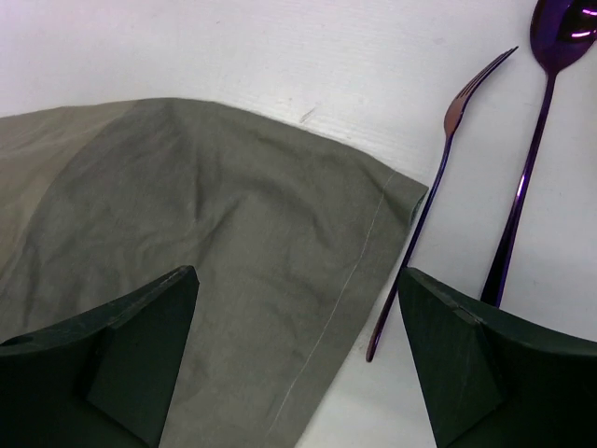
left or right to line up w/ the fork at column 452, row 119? right
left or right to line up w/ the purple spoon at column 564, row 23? right
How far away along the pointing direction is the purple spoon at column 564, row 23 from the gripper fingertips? 134 millimeters
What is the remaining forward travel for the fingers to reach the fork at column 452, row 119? 119 millimeters
